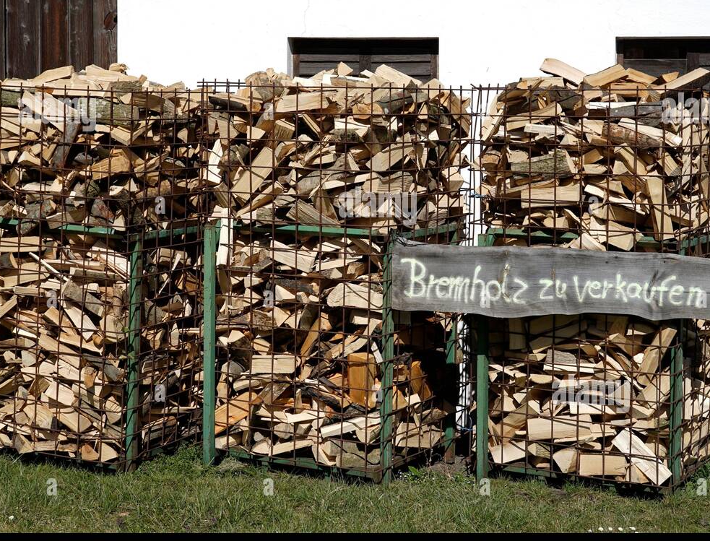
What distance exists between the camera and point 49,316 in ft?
23.6

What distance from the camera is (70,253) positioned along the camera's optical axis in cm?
723

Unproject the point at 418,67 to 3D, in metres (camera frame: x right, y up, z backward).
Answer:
(0.50, 1.58, -8.52)

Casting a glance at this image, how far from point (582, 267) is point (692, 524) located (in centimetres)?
161

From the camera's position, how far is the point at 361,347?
697 cm

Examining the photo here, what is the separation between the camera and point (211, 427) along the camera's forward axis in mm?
7346

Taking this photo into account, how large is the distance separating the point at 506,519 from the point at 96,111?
3.56m

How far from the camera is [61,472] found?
7118mm

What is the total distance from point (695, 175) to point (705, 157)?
11.9 inches

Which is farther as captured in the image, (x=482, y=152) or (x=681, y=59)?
(x=681, y=59)

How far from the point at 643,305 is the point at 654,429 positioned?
799 millimetres

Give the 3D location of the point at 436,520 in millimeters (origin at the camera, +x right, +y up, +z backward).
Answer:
(475, -1452, -6421)

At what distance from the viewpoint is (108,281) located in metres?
7.05

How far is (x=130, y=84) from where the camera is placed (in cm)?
700

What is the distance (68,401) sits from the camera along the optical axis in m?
7.18

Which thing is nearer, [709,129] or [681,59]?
[709,129]

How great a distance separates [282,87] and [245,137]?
43 cm

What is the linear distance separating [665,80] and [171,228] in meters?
3.32

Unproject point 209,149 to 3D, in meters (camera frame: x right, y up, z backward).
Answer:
(-0.98, 0.82, -7.43)

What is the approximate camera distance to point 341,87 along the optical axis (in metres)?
6.94
